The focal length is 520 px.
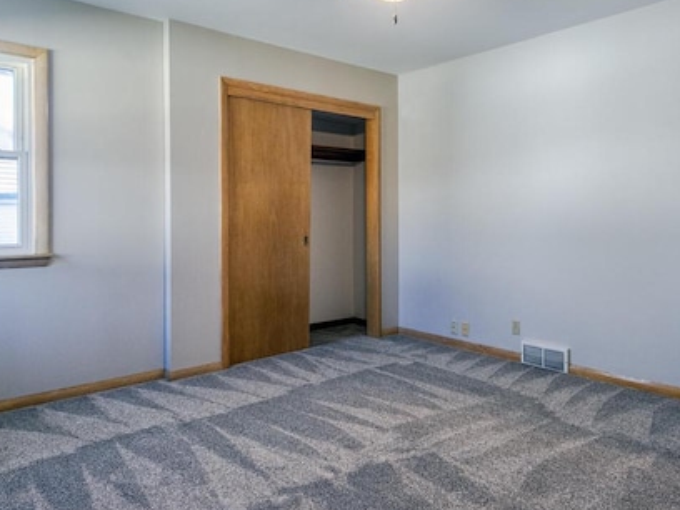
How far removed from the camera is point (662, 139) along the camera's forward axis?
3047 mm

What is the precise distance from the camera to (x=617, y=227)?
3.33m

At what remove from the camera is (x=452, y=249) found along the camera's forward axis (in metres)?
4.56

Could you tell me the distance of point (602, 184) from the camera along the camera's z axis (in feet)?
11.1

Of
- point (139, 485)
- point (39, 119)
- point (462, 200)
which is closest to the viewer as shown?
point (139, 485)

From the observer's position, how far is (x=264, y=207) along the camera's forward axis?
4.45m

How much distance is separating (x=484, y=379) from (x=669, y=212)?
167 cm

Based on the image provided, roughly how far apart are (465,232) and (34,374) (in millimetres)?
3233

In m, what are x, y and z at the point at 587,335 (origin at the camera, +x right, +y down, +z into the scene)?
(1.78, 0.58, 3.53)

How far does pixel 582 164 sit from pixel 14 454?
12.3ft

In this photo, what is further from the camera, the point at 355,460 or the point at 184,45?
the point at 184,45

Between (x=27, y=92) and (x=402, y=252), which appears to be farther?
(x=402, y=252)

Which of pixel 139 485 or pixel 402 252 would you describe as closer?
pixel 139 485

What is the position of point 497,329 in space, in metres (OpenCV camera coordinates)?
(1.32, 0.62, 4.19)

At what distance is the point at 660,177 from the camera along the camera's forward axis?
121 inches

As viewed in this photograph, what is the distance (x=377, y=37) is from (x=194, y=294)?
7.81 ft

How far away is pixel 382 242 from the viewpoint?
16.6ft

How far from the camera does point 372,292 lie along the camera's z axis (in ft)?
16.7

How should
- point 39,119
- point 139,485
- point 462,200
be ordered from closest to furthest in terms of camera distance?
1. point 139,485
2. point 39,119
3. point 462,200

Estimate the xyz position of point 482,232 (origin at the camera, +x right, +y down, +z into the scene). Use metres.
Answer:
(1.22, -0.19, 4.27)

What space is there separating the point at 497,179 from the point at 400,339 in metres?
1.79

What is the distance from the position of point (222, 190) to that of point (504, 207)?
2221 mm

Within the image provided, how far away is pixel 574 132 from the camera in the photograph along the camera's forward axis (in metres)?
3.54
